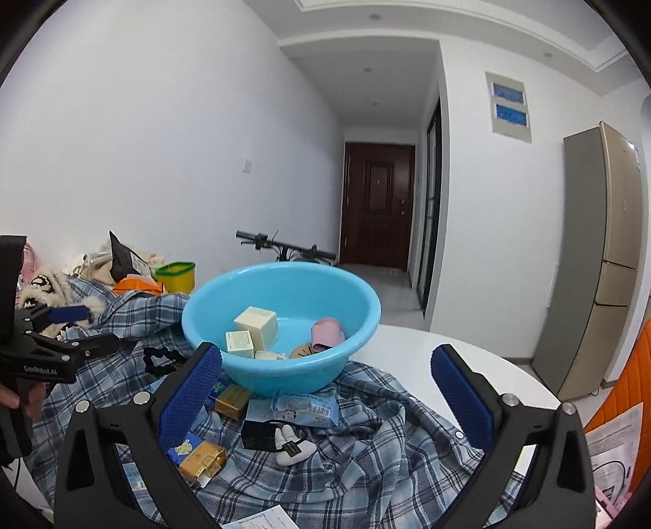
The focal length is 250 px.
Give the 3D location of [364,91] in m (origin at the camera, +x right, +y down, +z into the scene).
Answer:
(0.482, -2.163, 2.387)

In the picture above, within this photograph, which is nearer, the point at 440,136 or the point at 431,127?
the point at 440,136

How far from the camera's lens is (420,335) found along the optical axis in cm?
55.1

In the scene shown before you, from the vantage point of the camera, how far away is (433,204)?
250.4cm

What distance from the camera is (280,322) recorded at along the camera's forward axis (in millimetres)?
508

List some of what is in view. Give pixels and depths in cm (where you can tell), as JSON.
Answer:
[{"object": "round white table", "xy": [415, 354], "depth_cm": 47.3}, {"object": "pale blue tissue packet", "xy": [303, 407], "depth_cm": 26.4}, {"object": "tall fridge", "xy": [598, 261]}, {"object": "plaid shirt", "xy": [366, 448], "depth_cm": 21.2}, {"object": "black charger", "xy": [261, 433], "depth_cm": 23.5}, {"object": "light blue basin", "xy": [285, 374], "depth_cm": 24.9}]

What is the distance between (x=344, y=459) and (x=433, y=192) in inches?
108.01

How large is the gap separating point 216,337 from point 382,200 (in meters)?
4.057

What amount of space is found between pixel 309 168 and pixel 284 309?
2329mm

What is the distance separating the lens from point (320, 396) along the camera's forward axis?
28.3 centimetres

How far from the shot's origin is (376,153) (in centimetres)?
386.6

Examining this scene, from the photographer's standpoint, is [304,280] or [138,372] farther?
[304,280]

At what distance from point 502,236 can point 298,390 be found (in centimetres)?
161.0

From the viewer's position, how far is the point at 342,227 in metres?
4.348

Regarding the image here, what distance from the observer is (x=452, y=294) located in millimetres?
1510

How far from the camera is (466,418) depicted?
66mm

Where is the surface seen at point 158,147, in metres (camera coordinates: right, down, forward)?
(-0.688, -0.520, 0.780)

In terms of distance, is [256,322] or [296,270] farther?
[296,270]
